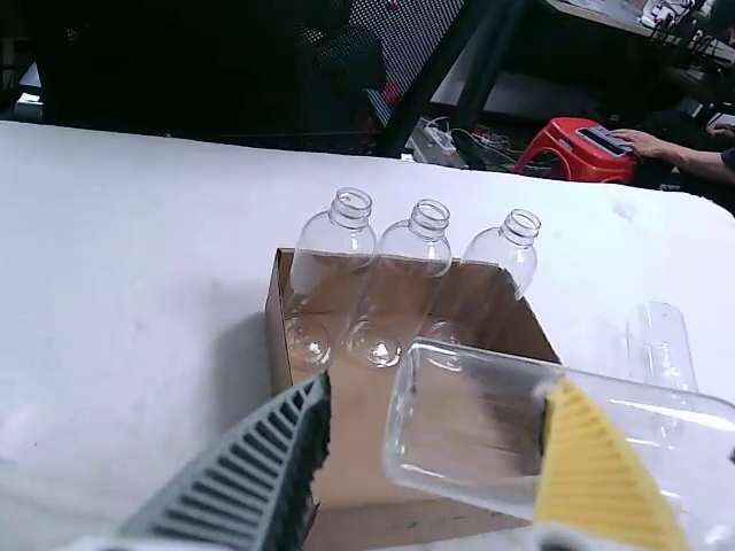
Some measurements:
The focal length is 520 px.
Give me the range from the camera to the loose bottle at x=666, y=338.
1: 30 centimetres
2: 44 centimetres
2
Which is nearer in depth, the spot at pixel x=527, y=183 or the spot at pixel x=60, y=214?
1: the spot at pixel x=60, y=214
2: the spot at pixel x=527, y=183
1
Which is further into the scene, the spot at pixel x=673, y=239 or the spot at pixel x=566, y=254?
1: the spot at pixel x=566, y=254
2: the spot at pixel x=673, y=239
2
For this image, determine the depth of the spot at pixel x=60, y=258.
1: 32 centimetres
2: 45 centimetres
1
Can you see whether the spot at pixel x=256, y=290 or the spot at pixel x=303, y=163 is farther from the camera?
1: the spot at pixel x=303, y=163
2: the spot at pixel x=256, y=290
1
Could you work out the distance between the spot at pixel x=303, y=163 and the spot at pixel x=673, y=239?
1: 73 centimetres
2: 224 centimetres
3: 42 centimetres
4: 128 centimetres
3
